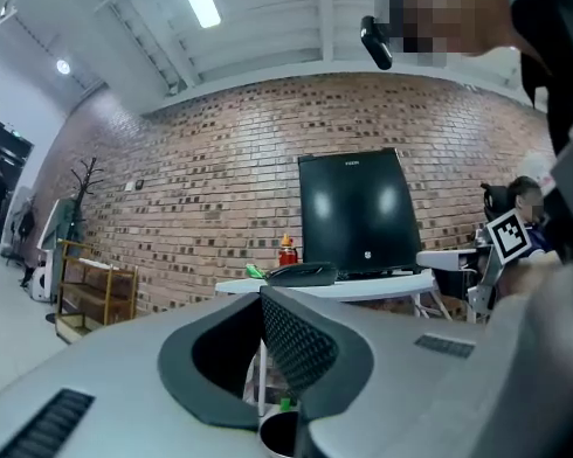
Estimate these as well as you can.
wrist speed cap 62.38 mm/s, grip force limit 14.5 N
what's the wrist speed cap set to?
The wrist speed cap is 62.38 mm/s.
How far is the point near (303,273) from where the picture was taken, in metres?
0.459
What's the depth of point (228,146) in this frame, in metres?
1.203
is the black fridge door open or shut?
shut
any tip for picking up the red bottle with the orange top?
grip the body gently, keep it upright
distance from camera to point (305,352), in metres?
0.076
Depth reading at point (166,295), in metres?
0.996
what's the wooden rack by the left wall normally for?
holding or storing things on its shelves
